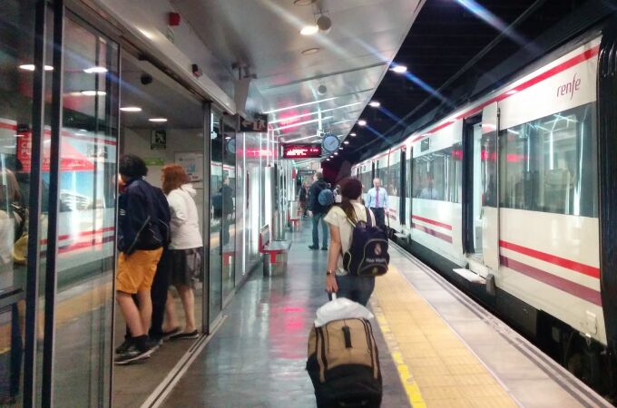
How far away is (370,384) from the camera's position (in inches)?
118

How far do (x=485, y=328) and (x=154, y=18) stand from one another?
4.35 m

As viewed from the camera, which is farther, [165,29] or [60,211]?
[165,29]

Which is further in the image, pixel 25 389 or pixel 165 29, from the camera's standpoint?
pixel 165 29

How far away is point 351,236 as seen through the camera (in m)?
4.29

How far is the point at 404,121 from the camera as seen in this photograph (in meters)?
23.8

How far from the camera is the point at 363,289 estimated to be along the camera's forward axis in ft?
14.1

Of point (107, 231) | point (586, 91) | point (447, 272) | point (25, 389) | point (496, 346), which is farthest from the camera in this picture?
point (447, 272)

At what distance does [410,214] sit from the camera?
12.5 m

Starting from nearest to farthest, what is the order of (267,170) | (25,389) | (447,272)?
1. (25,389)
2. (447,272)
3. (267,170)

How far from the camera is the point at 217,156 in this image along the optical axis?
5.91 meters

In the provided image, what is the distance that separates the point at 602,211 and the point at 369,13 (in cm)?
359

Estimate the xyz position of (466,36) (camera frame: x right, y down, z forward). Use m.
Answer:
(2.88, -3.04, 9.70)

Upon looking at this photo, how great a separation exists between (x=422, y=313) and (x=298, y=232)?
12.0 meters

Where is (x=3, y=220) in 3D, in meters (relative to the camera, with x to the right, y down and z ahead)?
(-1.39, 0.08, 2.42)

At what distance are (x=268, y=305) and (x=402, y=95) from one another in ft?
36.9

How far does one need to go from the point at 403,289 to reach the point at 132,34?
5.57 m

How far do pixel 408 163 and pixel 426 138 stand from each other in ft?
6.99

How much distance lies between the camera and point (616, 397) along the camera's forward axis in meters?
4.14

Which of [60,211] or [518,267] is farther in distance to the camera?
[518,267]

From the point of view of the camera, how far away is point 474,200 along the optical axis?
775 centimetres

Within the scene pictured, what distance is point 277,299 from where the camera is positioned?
23.8 feet

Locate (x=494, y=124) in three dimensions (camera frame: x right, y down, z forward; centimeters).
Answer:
(222, -95, 638)
